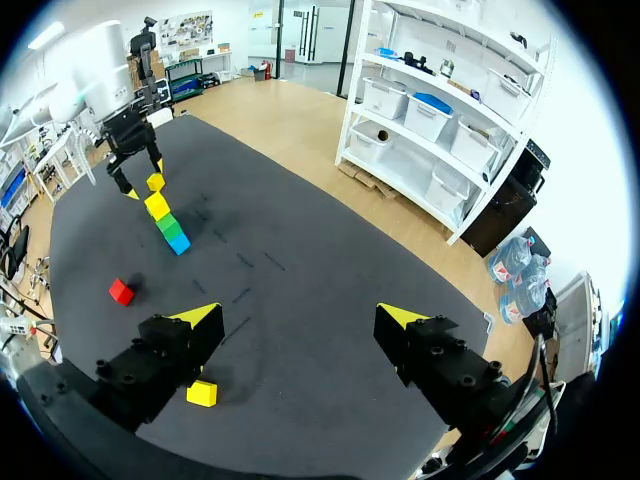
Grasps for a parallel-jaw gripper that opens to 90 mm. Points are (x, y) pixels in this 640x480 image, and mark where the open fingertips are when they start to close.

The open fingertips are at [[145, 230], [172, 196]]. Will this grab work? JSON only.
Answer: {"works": true}

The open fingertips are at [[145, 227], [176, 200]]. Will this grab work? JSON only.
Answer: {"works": true}

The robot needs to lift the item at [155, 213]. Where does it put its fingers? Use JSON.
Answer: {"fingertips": [[152, 228], [177, 209]]}

